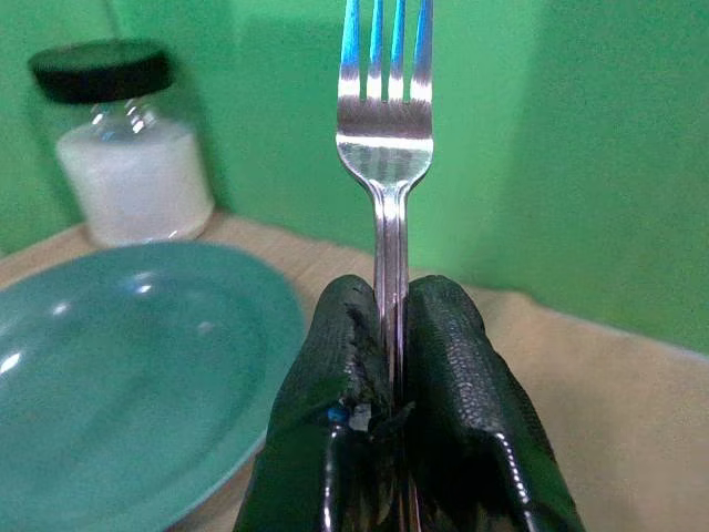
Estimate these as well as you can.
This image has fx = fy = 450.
Which would the camera see as farther away: the spot at (254, 39) or the spot at (173, 368)?
A. the spot at (254, 39)
B. the spot at (173, 368)
-> A
Please tell me the depth of the spot at (132, 432) as seen from the camera.
A. 45.0 centimetres
B. 13.3 centimetres
C. 24.5 centimetres
-> C
Which is nearest the camera out of the spot at (211, 24) and the spot at (680, 152)?
A. the spot at (211, 24)
B. the spot at (680, 152)
-> B
